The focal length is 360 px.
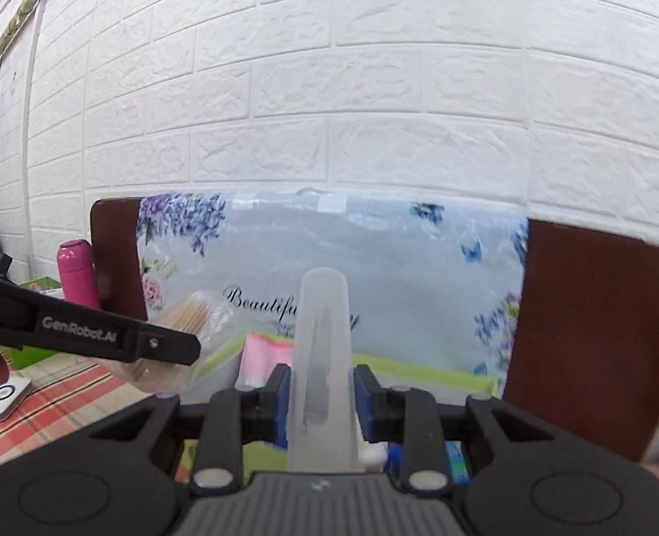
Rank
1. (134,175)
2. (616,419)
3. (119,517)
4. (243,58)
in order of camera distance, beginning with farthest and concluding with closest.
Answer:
(134,175)
(243,58)
(616,419)
(119,517)

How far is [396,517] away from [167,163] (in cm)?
51.4

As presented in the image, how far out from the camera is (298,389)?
4.95 inches

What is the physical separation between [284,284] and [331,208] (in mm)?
99

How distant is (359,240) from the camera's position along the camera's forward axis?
1.162 ft

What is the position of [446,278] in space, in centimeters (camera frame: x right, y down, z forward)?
(10.9, 0.9, 32.8)

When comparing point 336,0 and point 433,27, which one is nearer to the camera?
point 433,27

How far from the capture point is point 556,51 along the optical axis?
0.256m

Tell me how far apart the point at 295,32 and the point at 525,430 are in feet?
1.392

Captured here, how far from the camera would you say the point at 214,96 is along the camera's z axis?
0.412 m

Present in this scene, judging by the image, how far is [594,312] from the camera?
27.5cm

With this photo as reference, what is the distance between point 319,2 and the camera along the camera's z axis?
334 mm

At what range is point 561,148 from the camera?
280 millimetres

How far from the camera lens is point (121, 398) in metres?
0.413

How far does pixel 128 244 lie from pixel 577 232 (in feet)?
1.893

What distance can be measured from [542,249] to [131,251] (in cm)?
53.4

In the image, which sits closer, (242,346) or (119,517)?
(119,517)

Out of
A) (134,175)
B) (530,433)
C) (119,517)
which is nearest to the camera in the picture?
(119,517)

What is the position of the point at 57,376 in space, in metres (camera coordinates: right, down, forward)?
(-0.421, 0.164, 0.434)

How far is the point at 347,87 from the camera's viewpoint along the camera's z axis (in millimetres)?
349

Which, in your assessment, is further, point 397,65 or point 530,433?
point 397,65

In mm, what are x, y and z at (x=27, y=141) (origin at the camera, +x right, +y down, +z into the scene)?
(-759, -333, 651)

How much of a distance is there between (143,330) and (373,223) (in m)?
0.253
